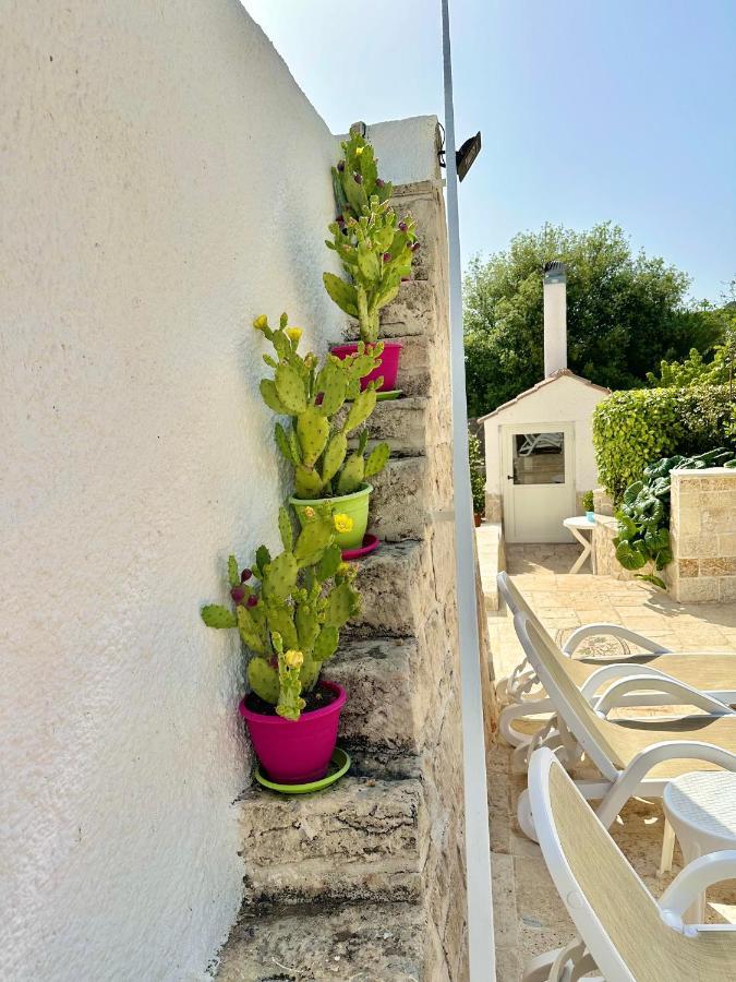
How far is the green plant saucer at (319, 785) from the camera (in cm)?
150.0
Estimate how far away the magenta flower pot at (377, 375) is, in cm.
232.9
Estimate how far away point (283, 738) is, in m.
1.459
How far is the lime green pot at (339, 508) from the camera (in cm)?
187.4
